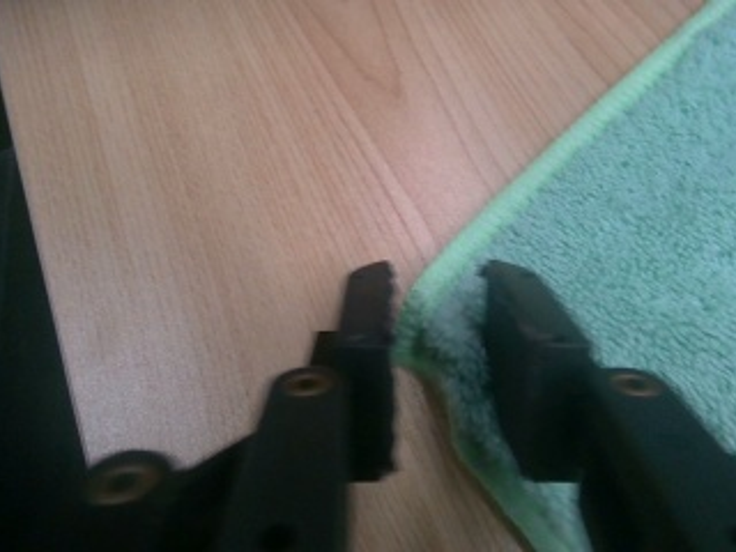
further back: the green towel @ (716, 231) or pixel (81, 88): Pixel (81, 88).
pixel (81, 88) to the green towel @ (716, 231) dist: 174 mm.
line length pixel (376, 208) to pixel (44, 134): 93 mm.
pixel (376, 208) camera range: 126 mm.
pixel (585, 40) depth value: 142 mm.
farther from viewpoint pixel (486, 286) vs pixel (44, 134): Pixel (44, 134).
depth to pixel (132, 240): 127 mm.
